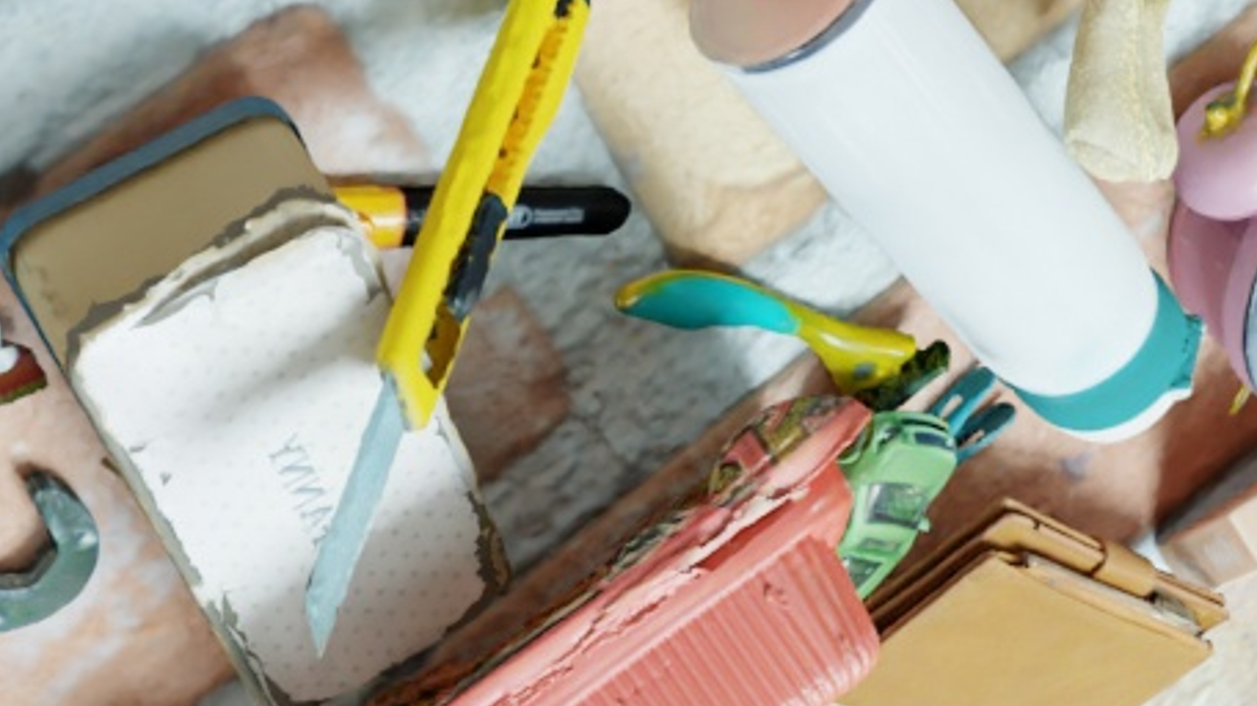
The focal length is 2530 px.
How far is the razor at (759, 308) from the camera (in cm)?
79.6
